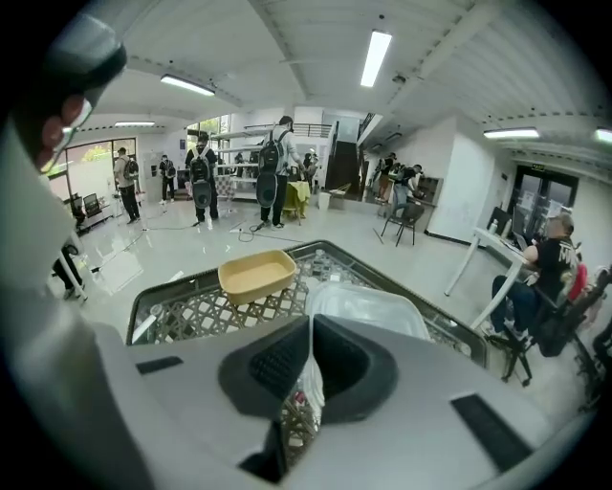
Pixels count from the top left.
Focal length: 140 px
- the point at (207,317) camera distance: 0.24 metres
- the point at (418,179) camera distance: 3.10 metres
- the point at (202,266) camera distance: 1.30 metres
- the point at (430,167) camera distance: 2.65 metres
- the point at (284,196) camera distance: 2.12 metres
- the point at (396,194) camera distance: 2.99 metres
